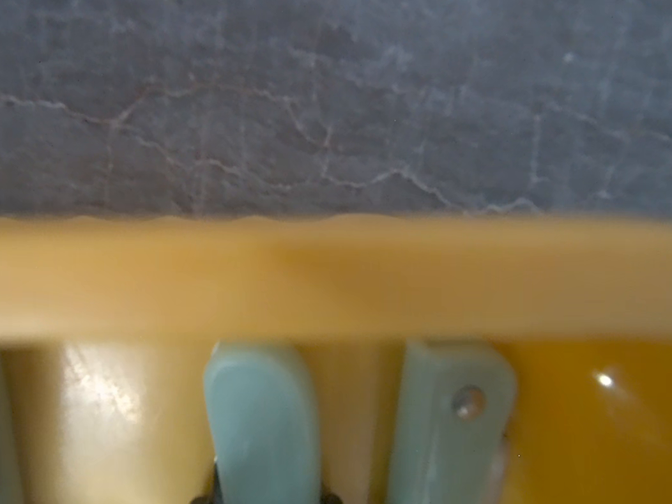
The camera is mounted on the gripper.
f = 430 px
Q1. What's the distance to the pale green fruit knife at pixel column 262, row 418 from the camera position? No need to be exact.
A1. 8 cm.

Q2. Check if the surface at column 39, row 24 is closer to camera than the surface at column 196, row 464.
A2. Yes.

Q3. If I'm looking through this camera, how far away is the surface at column 79, row 129? No need to be exact.
A3. 8 cm.

Q4. What distance is the surface at column 352, row 384 from the camera at? No need to be exact.
A4. 10 cm.

Q5. what is distance between the surface at column 79, row 129 and the pale green fruit knife at pixel column 262, row 418
No need to be exact.
A5. 6 cm.

Q6. I'd like the distance from the camera to the surface at column 382, row 36. No need to be exact.
A6. 8 cm.

